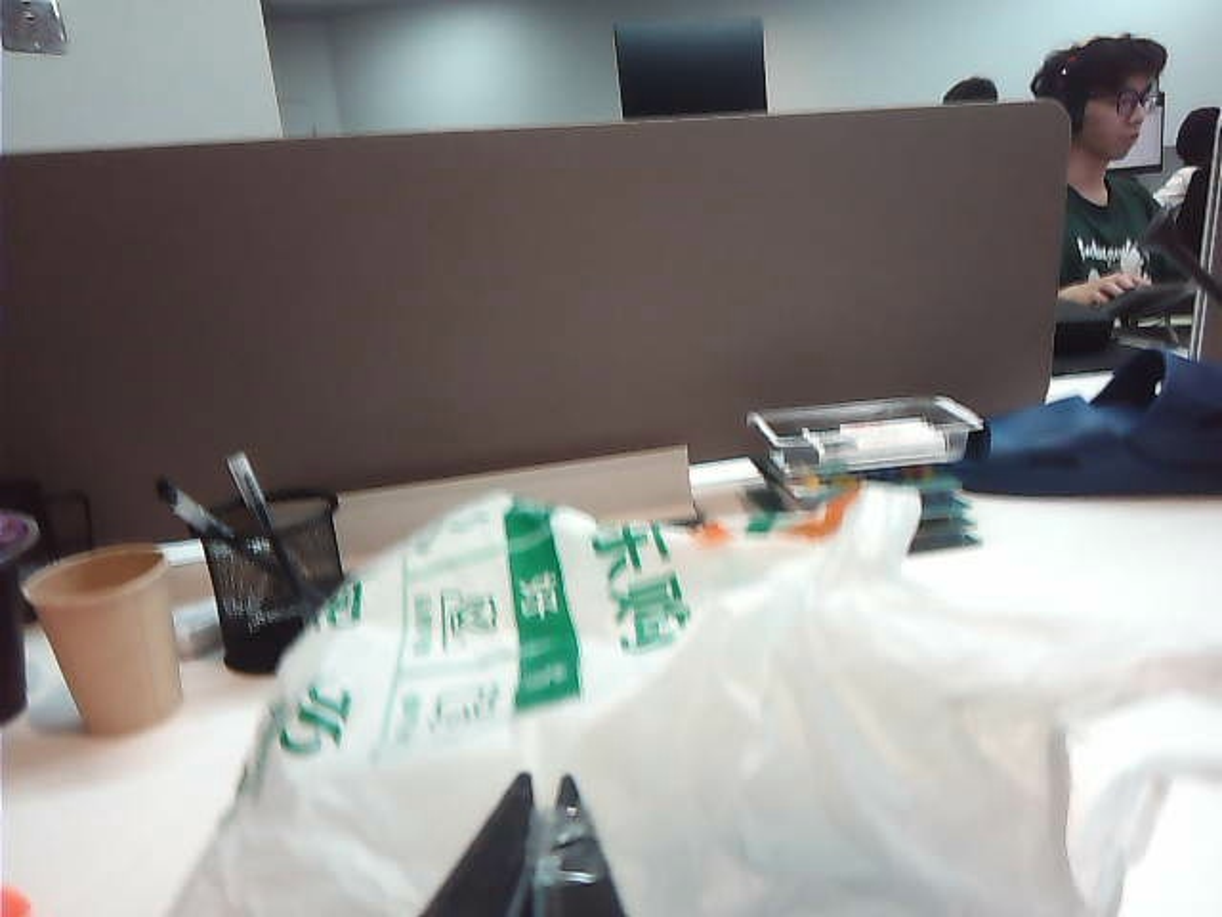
### What depth does the camera see the paper cup at (100, 602) at, in inches? Return JSON.
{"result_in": 18}

### how long is the paper cup at (100, 602)
Answer in inches. Return JSON.
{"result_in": 4}

